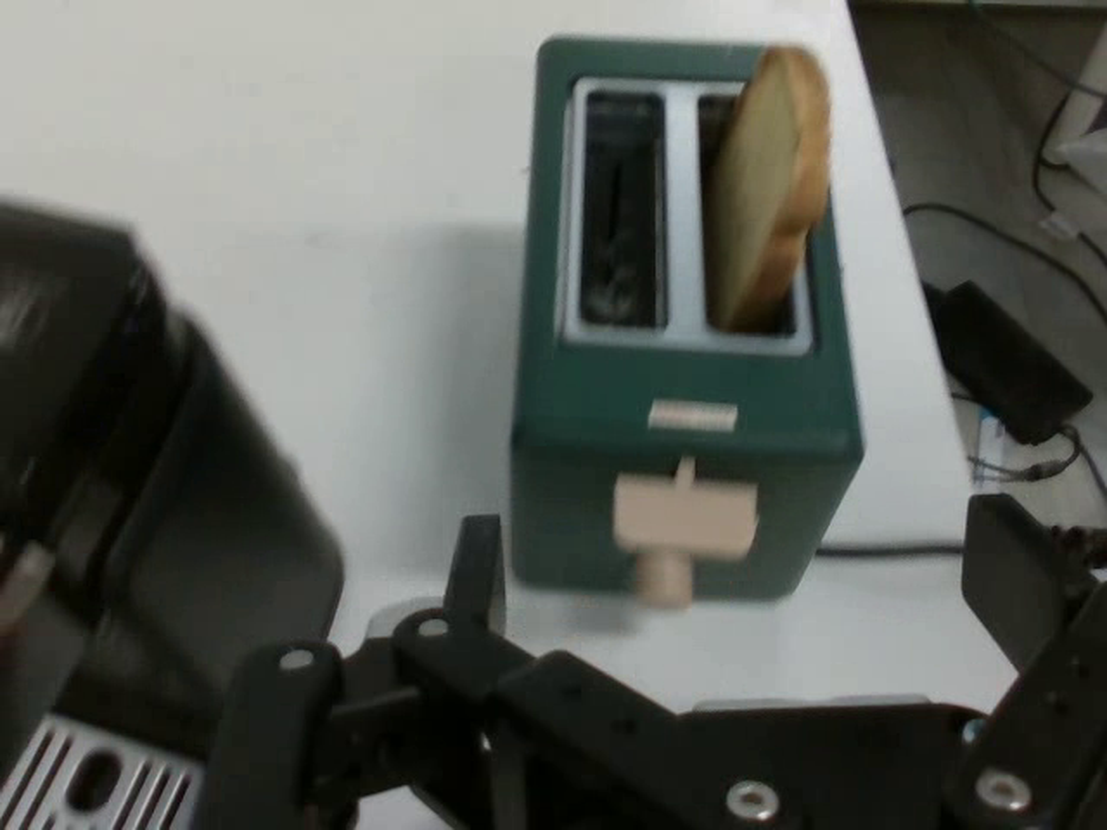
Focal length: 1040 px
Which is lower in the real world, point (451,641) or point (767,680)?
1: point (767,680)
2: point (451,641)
1

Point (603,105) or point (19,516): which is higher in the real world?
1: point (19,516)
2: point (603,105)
1

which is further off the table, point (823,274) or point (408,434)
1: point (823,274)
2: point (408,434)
1

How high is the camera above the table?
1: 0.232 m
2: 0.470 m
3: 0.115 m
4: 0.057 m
2

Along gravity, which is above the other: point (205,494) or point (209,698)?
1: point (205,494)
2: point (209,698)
1

